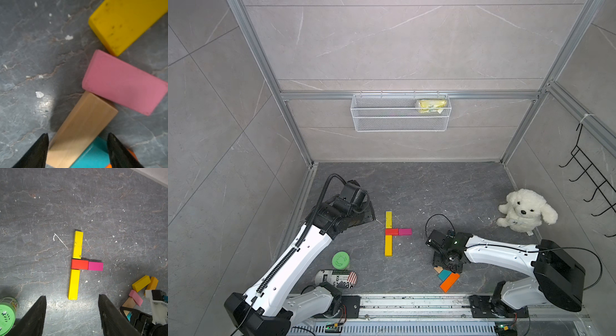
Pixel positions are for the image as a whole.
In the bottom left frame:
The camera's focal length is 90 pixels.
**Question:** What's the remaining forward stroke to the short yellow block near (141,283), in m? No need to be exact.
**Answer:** 0.22 meters ahead.

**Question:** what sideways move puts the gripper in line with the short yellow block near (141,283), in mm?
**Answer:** Probably 283 millimeters right.

